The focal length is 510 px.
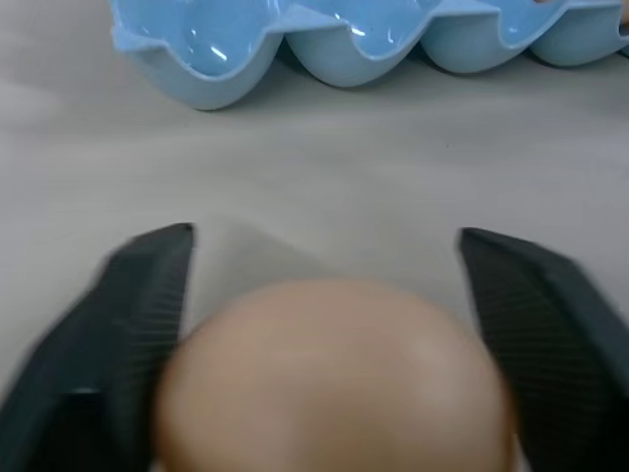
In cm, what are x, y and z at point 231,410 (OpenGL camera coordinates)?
(-1.1, -2.2, -6.5)

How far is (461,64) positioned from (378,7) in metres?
0.03

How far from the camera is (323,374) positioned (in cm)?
6.7

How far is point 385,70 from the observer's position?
0.15 m

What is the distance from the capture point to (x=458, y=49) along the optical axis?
0.529 feet

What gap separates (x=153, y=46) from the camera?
133 millimetres

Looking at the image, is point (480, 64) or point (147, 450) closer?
point (147, 450)

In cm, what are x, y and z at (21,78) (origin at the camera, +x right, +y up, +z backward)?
(-9.9, 5.3, -16.2)

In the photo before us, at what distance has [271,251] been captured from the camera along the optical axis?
119mm

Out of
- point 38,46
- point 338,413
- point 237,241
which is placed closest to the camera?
point 338,413

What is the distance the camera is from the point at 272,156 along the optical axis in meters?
0.14

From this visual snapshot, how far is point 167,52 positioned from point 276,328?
0.314 feet

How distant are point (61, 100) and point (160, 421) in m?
0.12

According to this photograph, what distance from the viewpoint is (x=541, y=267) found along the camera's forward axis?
3.06 inches

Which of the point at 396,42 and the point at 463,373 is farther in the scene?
the point at 396,42

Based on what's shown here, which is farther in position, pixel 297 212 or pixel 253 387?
pixel 297 212

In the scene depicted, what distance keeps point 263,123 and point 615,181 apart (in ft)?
0.34

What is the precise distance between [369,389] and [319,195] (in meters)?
0.07

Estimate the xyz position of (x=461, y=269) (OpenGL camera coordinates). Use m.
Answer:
(0.033, -0.008, -0.117)

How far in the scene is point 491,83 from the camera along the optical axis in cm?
17.6

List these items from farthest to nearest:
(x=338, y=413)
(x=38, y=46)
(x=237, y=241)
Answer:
(x=38, y=46)
(x=237, y=241)
(x=338, y=413)

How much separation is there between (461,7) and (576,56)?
2.18 inches

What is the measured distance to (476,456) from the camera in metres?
0.07
